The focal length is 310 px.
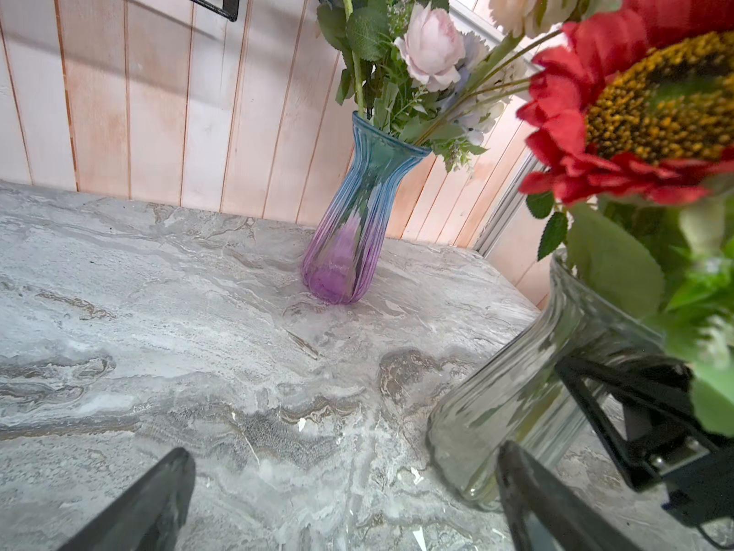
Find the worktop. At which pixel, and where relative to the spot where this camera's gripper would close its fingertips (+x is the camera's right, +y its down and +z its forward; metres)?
(101, 311), offset (-0.253, -0.020, 0.188)

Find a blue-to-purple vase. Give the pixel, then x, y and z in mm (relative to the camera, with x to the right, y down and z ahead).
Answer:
[350, 214], at (-23, -70, 384)

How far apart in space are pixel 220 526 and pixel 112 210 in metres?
0.401

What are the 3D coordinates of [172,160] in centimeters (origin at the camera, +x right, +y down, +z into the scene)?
(-30.2, -16.6, 45.9)

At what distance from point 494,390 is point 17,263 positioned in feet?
1.526

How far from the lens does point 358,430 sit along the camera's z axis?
0.298 m

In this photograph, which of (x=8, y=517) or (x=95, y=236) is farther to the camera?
(x=95, y=236)

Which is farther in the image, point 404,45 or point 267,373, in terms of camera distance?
point 267,373

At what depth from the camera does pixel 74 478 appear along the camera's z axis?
186 millimetres

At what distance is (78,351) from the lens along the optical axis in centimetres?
24.6

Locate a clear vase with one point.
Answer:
(508, 405)

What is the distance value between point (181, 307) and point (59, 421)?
0.137 metres

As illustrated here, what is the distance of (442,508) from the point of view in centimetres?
27.4

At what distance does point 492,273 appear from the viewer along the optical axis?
76.1 centimetres

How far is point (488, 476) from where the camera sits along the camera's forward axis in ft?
0.868

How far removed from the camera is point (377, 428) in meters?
0.308

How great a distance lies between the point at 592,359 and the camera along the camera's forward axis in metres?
0.214

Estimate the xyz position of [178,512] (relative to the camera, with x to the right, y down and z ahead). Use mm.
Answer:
(-51, 60, 79)

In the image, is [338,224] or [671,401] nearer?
[671,401]

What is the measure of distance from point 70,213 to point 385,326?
0.431 m
